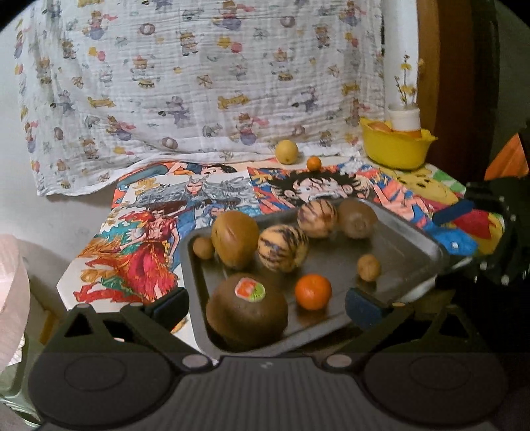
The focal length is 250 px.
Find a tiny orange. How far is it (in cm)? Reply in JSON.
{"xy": [313, 287], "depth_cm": 20.7}
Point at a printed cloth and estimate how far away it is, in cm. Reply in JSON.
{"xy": [120, 84], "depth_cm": 40.2}
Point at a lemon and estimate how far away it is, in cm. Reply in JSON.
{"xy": [286, 152], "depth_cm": 54.0}
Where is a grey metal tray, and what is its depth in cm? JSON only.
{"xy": [411, 258], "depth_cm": 27.1}
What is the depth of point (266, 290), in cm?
17.9
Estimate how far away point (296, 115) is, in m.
0.548
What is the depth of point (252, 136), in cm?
55.1
